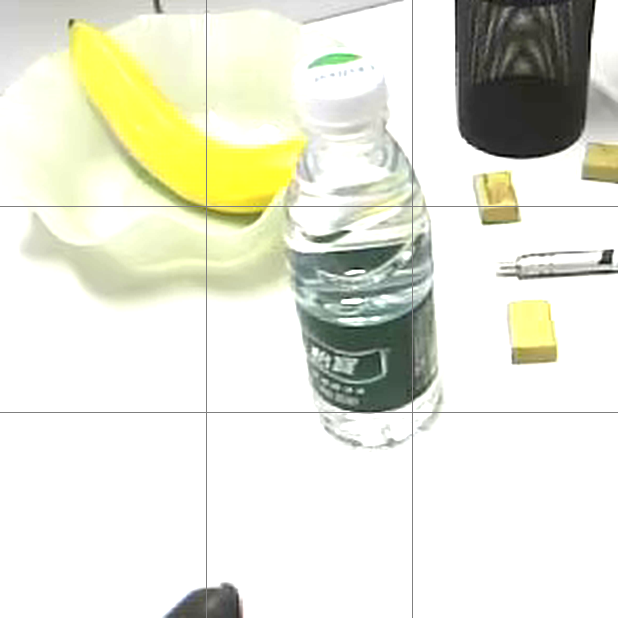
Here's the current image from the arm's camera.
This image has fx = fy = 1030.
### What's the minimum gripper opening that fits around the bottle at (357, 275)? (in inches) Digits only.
2.2

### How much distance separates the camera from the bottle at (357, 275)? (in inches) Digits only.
14.9

